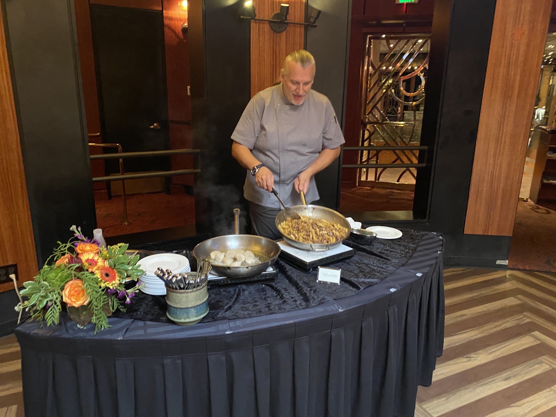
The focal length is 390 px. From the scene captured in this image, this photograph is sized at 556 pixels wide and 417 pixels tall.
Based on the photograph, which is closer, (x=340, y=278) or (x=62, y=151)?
(x=340, y=278)

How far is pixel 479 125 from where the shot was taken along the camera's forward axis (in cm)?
338

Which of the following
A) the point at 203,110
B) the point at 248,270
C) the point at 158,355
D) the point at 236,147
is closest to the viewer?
the point at 158,355

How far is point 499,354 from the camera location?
7.78ft

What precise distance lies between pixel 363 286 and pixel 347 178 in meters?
5.10

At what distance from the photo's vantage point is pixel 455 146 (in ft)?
11.3

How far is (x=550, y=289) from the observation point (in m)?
3.25

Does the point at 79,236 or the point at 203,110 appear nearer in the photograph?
the point at 79,236

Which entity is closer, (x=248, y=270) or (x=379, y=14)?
(x=248, y=270)

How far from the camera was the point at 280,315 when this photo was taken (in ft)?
4.06

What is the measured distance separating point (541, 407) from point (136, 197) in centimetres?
495

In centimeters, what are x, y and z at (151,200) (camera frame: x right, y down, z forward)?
(-174, -11, 536)

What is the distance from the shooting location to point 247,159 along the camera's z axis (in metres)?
2.07

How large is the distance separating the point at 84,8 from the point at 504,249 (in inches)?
211

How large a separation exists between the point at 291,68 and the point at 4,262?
6.81 ft

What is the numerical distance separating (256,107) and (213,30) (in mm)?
1142

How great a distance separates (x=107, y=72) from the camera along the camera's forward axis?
16.4 feet

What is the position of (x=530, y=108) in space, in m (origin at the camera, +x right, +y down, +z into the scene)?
(2.12, -0.84, 3.27)

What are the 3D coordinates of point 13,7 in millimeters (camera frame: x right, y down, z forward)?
(-1470, -1115, 2166)

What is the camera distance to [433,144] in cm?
350

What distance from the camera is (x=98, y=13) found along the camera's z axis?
479cm

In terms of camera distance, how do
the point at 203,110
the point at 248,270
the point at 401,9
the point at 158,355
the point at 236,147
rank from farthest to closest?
the point at 401,9, the point at 203,110, the point at 236,147, the point at 248,270, the point at 158,355

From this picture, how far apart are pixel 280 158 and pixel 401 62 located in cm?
450
